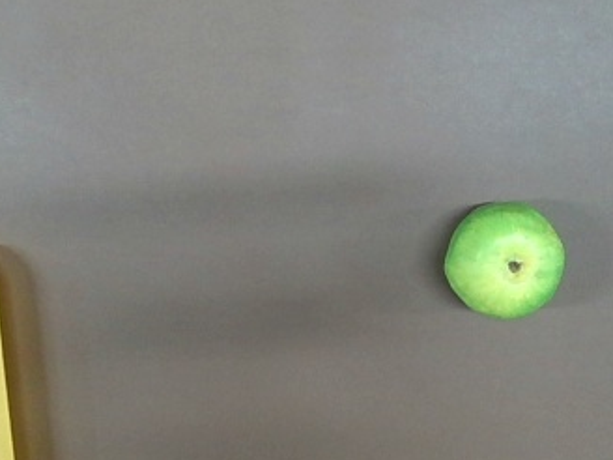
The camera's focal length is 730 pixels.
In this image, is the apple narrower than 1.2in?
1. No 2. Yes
1
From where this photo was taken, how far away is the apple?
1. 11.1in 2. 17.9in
2
